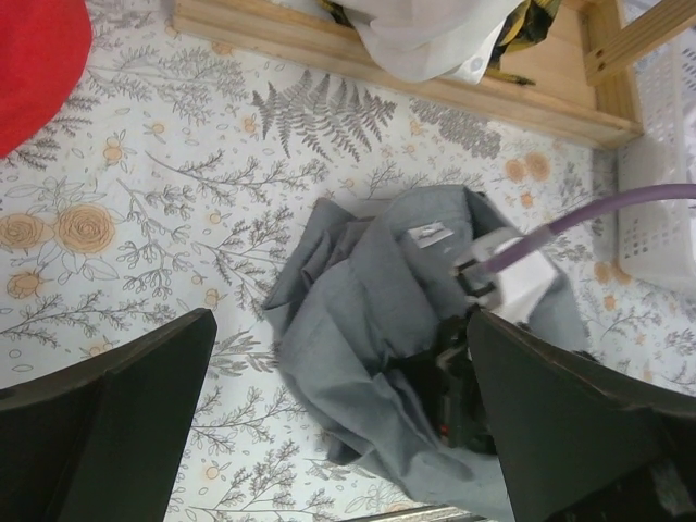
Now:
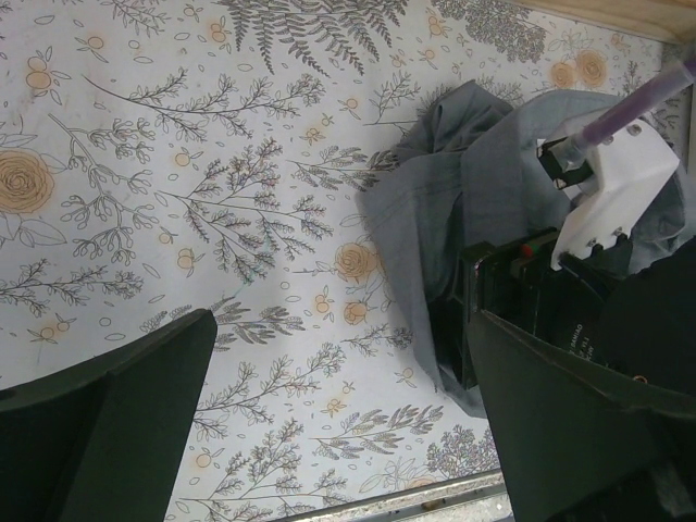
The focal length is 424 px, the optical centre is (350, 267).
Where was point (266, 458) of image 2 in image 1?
[266, 474]
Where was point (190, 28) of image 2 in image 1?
[229, 121]
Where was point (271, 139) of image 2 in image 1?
[285, 207]
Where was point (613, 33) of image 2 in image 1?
[554, 140]
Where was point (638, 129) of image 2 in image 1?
moved
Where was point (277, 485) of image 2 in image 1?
[274, 500]
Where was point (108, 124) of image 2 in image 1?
[160, 188]
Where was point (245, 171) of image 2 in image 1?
[263, 230]
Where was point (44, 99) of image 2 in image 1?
[114, 168]
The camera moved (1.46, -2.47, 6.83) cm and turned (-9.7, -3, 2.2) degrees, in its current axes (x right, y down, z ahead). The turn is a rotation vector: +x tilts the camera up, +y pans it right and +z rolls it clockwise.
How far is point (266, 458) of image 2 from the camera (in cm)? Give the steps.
Match in image 1: (266, 474)
Lens distortion: small
Without the rotation = (266, 474) rotated by (9.7, 3, -2.2) degrees = (300, 392)
Shift in y = 392 - 458 = -66 px
Pixels from centre = 392 - 267 = 125 px
Depth = (focal length · move down - pixels from centre · move ahead) / shift = (424 · (-2.47) - 125 · 6.83) / (-66) = (-1047.28 - 853.75) / (-66) = -1901.03 / (-66) = 28.8 cm
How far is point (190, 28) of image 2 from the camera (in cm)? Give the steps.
Match in image 1: (229, 121)
Lens distortion: small
Without the rotation = (229, 121) rotated by (9.7, 3, -2.2) degrees = (237, 43)
Shift in x = 237 - 190 = 47 px
Pixels from centre = 237 - 350 = -113 px
Depth = (focal length · move right - pixels from centre · move ahead) / shift = (424 · 1.46 - (-113) · 6.83) / 47 = (619.04 - (-771.79)) / 47 = 1390.83 / 47 = 29.6 cm
